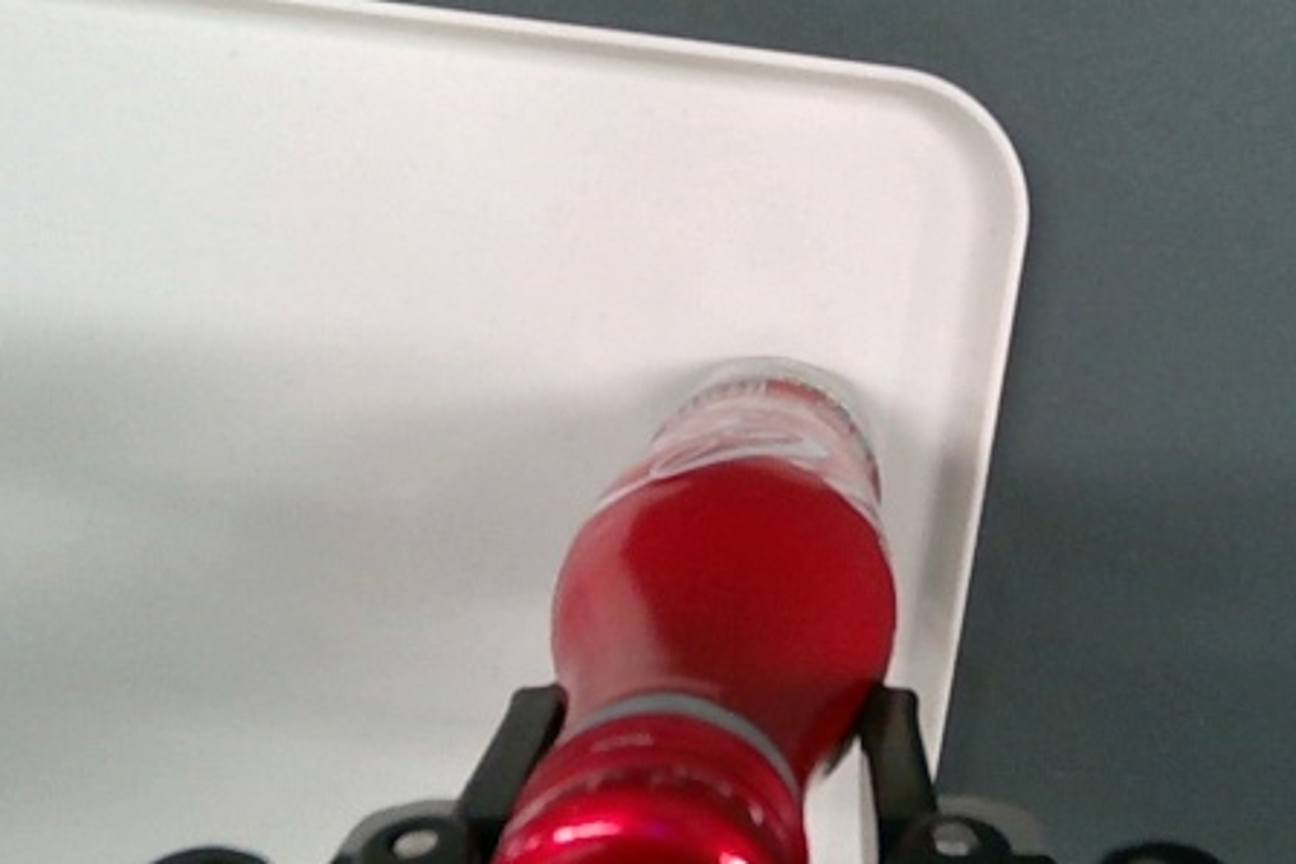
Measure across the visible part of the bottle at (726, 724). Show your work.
True span: about 3.7 cm
Edge pixels: (562, 682), (837, 753)
Span in pixels = sqrt((837 - 562)^2 + (753 - 682)^2) = 284 px
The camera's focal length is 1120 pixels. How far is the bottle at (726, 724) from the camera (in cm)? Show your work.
Distance = focal length * true span / span in pixels = 1120 * 3.7 / 284 = 14.6 cm
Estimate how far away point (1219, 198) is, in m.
0.282
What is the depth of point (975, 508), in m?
0.289
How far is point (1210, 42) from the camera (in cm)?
27.6
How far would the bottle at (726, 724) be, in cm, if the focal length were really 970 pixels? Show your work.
Distance = focal length * true span / span in pixels = 970 * 3.7 / 284 = 12.6 cm
